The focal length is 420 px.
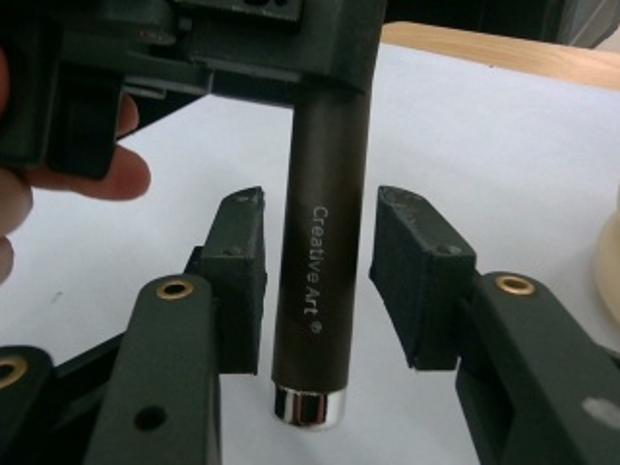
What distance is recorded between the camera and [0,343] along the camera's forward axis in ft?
0.73

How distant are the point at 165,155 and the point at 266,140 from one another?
0.08 metres

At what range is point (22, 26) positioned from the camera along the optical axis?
0.08m

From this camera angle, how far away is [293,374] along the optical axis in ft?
0.32

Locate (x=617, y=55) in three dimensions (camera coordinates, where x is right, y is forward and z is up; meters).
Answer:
(0.260, 0.367, 0.151)

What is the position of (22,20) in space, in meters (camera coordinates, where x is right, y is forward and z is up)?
(-0.059, 0.082, 0.043)

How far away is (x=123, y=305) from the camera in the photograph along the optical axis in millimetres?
231

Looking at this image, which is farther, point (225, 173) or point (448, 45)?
point (448, 45)

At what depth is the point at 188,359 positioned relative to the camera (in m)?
0.06

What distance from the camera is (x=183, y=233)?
267mm

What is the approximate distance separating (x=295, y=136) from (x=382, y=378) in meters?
0.12

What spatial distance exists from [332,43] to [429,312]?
0.186 ft

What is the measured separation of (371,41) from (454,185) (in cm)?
18.5

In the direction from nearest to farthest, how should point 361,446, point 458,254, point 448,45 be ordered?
1. point 458,254
2. point 361,446
3. point 448,45

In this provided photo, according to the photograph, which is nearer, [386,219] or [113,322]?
[386,219]

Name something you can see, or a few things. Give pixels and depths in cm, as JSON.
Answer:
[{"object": "silver cap", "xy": [307, 403], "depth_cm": 9.6}]

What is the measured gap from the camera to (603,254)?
18.0 centimetres

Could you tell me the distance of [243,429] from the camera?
17.2 centimetres
